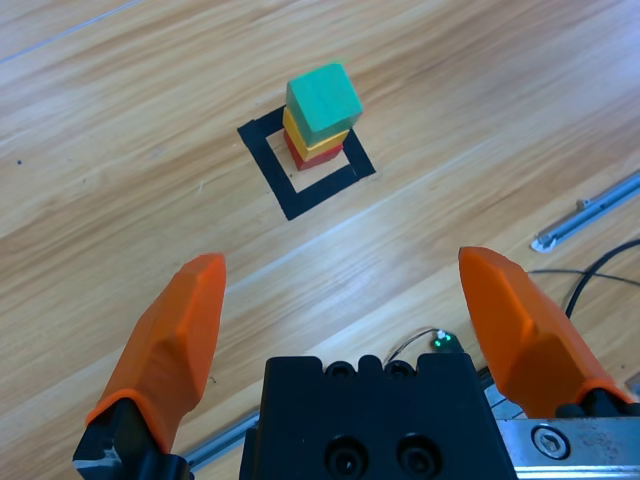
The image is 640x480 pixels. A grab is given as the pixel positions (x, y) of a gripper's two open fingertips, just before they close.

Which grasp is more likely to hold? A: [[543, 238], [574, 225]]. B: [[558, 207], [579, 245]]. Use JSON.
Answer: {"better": "B", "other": "too_narrow"}

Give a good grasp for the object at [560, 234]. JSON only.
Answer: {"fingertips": [[554, 214], [570, 244]]}

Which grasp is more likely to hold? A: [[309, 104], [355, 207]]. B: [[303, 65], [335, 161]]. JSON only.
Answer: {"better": "B", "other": "finger_hits_object"}

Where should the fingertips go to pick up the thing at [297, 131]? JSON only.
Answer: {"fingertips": [[276, 122], [363, 103]]}

